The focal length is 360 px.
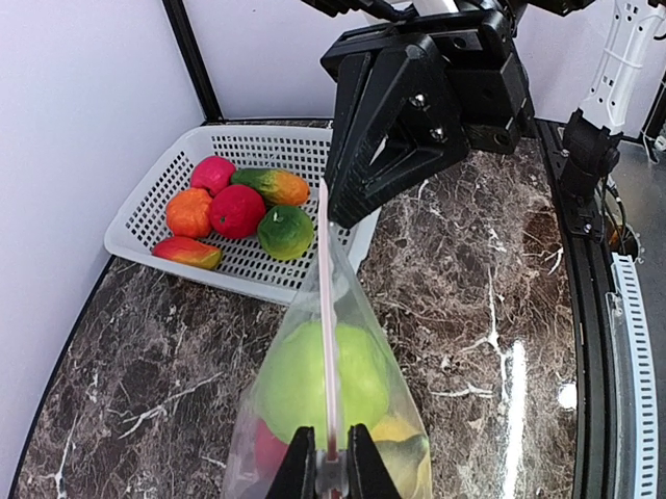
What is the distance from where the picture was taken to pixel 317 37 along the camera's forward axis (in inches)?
24.14

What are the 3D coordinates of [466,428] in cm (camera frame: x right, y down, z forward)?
(15.1, 18.8, 32.5)

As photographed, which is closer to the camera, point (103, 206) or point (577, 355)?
point (577, 355)

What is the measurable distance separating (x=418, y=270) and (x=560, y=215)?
0.26 metres

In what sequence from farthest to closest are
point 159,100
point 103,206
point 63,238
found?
point 159,100
point 103,206
point 63,238

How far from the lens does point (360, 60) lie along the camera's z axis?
0.484 feet

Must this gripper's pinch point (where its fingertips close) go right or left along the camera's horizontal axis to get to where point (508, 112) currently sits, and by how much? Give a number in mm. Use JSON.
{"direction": "right", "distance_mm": 79}

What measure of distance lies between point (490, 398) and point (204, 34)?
832 mm

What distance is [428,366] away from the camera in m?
0.38

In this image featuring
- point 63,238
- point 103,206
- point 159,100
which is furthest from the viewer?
point 159,100

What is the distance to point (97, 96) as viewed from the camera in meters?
0.48

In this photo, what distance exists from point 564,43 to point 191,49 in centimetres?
76.5

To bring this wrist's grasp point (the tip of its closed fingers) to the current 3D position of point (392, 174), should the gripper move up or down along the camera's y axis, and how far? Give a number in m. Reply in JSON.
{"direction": "up", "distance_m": 0.090}

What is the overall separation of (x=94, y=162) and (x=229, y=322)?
0.37 meters

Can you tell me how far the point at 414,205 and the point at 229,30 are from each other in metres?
0.53

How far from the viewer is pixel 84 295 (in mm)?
512

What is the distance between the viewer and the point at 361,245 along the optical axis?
0.37 metres

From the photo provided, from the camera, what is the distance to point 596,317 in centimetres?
36.4

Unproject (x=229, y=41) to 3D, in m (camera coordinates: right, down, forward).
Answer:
(-0.202, -0.448, 0.653)

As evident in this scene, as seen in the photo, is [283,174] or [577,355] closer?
[577,355]

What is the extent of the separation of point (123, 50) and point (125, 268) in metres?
0.40

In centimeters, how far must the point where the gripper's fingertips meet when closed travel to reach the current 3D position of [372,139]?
11.2

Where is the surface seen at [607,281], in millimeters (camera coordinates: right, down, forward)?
(395, 42, 388)

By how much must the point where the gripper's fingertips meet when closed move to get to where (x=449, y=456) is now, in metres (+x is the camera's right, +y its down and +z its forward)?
(0.126, 0.158, 0.218)

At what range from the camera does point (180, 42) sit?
2.113 ft

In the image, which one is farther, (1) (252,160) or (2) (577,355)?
(1) (252,160)

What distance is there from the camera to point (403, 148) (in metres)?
0.17
